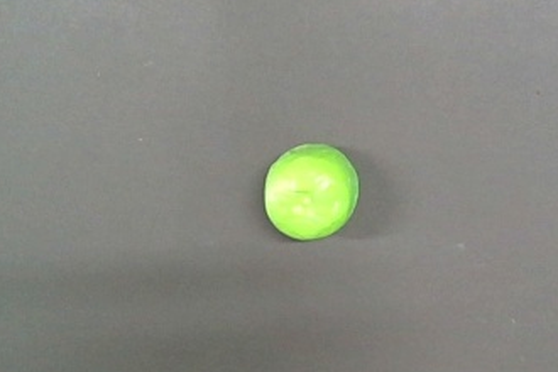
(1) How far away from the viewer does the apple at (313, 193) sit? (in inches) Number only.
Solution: 19.7
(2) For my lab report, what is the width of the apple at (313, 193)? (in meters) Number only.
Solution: 0.075
